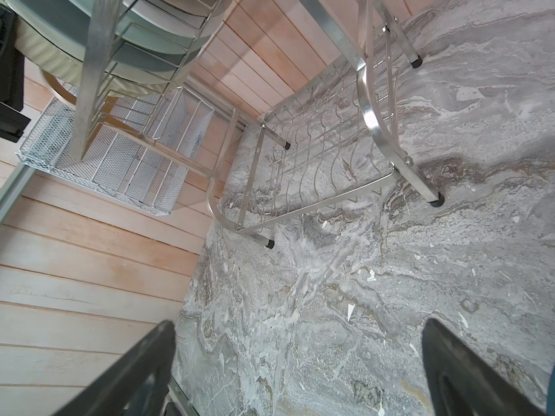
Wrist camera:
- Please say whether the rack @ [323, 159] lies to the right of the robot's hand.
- Yes
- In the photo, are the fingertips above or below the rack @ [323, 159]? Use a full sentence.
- The fingertips appear below the rack @ [323, 159] in the photo.
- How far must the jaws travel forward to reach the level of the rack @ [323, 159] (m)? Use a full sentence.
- The gripper's remaining advance to be level with the rack @ [323, 159] is 0.39 meters.
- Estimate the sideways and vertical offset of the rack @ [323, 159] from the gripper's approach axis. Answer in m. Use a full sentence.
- The sideways and vertical offset from the gripper's axis to the rack @ [323, 159] is 0.05 meters right and 0.08 meters down.
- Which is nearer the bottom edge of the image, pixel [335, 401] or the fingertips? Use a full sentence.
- Pixel [335, 401] is nearer the bottom of the image than the fingertips.
